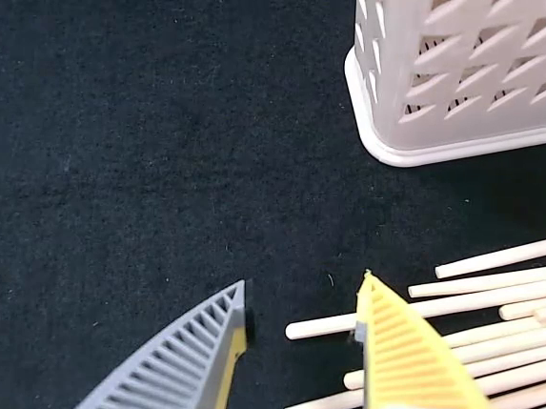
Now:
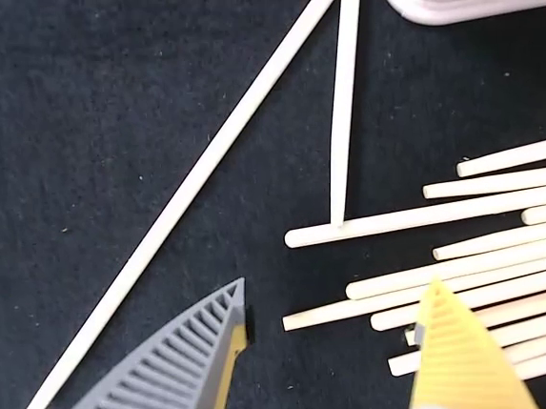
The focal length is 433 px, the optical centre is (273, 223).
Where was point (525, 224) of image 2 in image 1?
[503, 320]
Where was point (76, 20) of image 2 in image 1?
[135, 166]
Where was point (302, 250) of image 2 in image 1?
[301, 343]
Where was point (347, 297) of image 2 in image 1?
[345, 388]
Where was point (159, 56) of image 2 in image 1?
[193, 189]
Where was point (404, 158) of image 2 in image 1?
[390, 265]
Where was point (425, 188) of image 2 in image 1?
[410, 288]
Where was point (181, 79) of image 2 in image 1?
[208, 205]
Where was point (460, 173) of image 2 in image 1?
[438, 275]
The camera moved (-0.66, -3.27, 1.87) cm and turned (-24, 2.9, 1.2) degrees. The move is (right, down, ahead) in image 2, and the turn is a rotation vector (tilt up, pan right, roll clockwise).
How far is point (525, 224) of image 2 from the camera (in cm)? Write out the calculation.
In image 1: (503, 320)
Lens distortion: small
With the camera's turn undone = (503, 320) rotated by (24, -2.9, -1.2) degrees = (475, 131)
Parallax in y = 131 - 224 = -93 px
Pixels from centre = 131 - 223 = -92 px
Depth = (focal length * move down - pixels from centre * move ahead) / parallax = (433 * (-3.27) - (-92) * 1.87) / (-93) = (-1415.91 - (-172.04)) / (-93) = -1243.87 / (-93) = 13.4 cm
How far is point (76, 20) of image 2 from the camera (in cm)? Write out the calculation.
In image 1: (135, 166)
Lens distortion: small
With the camera's turn undone = (135, 166) rotated by (24, -2.9, -1.2) degrees = (82, -42)
Parallax in y = -42 - 20 = -62 px
Pixels from centre = -42 - 223 = -265 px
Depth = (focal length * move down - pixels from centre * move ahead) / parallax = (433 * (-3.27) - (-265) * 1.87) / (-62) = (-1415.91 - (-495.55)) / (-62) = -920.36 / (-62) = 14.8 cm
